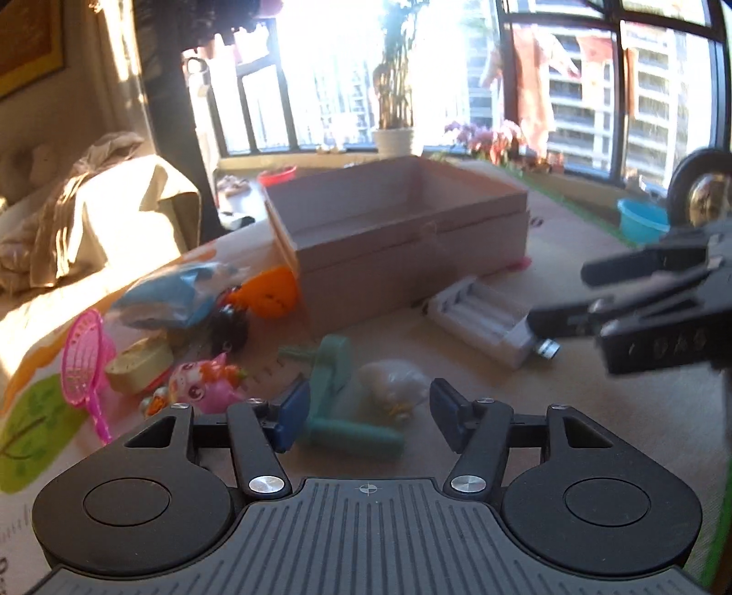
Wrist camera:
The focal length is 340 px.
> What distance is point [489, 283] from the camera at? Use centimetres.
26.9 cm.
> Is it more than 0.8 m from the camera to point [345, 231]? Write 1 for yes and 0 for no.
0
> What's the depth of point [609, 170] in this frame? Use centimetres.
152.9 cm.
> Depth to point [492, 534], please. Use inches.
1.7 in.
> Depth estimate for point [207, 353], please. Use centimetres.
23.3 cm.
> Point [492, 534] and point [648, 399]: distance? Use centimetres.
18.3 cm.
